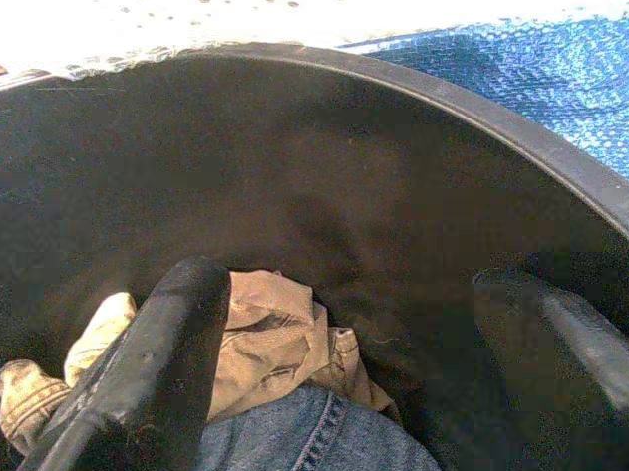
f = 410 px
the tan cloth near (270, 336) observed depth: 226 mm
which nearer point (29, 373) or point (603, 170): point (603, 170)
true distance point (410, 363) to the tan cloth near (270, 336): 76 mm
point (410, 363) depth estimate: 214 mm
closest to lens, point (186, 352) or point (358, 362): point (186, 352)
